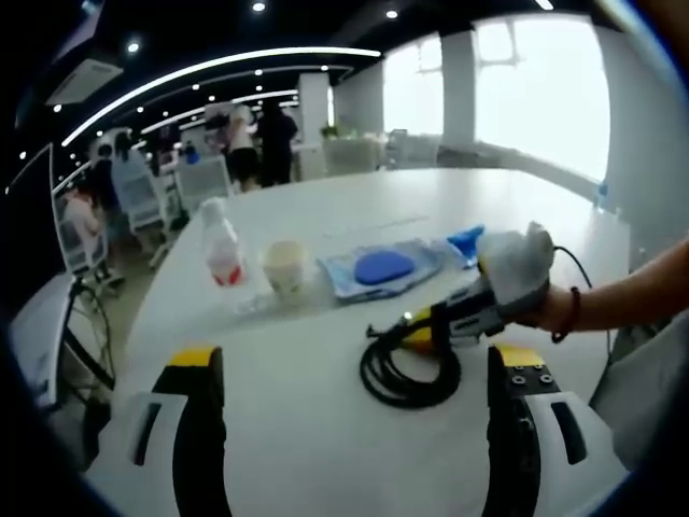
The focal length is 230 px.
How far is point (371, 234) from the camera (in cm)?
52.5
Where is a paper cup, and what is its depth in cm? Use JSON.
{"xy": [283, 263], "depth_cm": 29.3}
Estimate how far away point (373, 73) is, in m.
3.80
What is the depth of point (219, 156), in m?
1.69
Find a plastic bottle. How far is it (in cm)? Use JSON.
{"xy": [221, 242], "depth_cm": 25.2}
